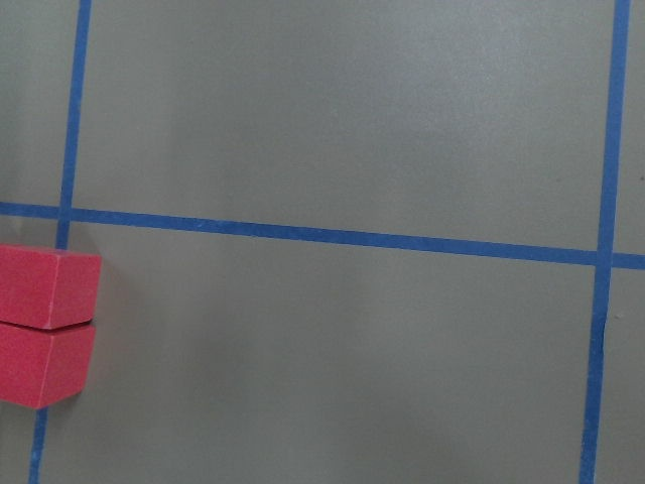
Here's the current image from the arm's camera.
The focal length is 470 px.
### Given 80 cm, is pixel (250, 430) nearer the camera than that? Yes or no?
Yes.

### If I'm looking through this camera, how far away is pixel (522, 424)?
It's about 31.9 cm away.

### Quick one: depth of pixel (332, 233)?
I'd say 33.8 cm.

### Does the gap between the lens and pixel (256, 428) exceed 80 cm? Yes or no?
No.

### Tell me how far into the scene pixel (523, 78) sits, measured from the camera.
Looks like 32.7 cm.

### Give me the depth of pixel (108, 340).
35.3 cm or so.

